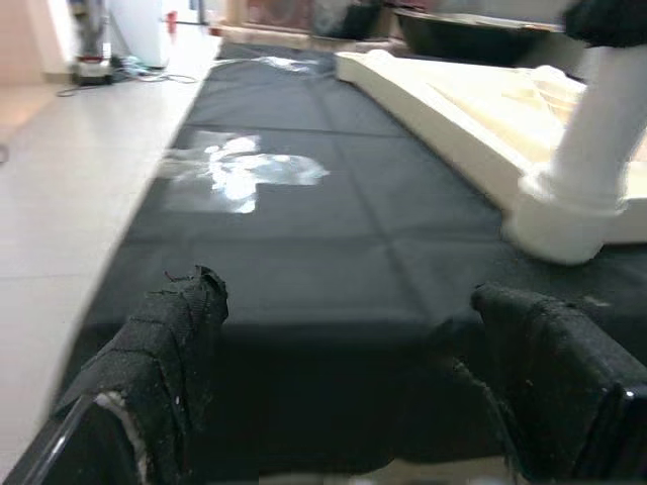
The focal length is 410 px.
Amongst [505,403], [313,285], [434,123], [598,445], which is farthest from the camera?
[434,123]

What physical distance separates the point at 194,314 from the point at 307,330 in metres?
0.104

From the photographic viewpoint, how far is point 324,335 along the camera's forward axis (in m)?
0.183

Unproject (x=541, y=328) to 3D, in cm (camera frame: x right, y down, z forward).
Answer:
(4.0, 1.6, 7.8)

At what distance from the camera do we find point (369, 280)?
0.698 feet

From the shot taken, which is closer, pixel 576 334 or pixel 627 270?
pixel 576 334

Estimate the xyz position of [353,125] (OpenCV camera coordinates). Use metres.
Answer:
(0.026, -0.124, 0.439)

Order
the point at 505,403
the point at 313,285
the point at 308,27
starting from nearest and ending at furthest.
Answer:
the point at 505,403 → the point at 313,285 → the point at 308,27

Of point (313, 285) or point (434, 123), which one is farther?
point (434, 123)

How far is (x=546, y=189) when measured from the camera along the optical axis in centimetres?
24.6

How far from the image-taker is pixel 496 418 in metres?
0.086

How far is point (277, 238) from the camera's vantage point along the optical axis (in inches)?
9.29

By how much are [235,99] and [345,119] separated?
0.130 metres

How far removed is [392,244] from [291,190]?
8.6cm

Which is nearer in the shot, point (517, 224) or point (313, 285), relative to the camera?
point (313, 285)

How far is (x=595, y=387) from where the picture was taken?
2.49 inches

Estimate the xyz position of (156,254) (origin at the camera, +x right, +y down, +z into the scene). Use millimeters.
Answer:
(-88, 6, 211)

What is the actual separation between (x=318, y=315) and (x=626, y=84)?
7.59 inches

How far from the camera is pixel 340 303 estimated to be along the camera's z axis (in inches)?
7.73

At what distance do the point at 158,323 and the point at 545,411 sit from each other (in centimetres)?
7.1

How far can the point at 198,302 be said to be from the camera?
8.6 cm

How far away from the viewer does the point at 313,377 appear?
0.185 m

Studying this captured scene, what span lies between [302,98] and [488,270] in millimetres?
355
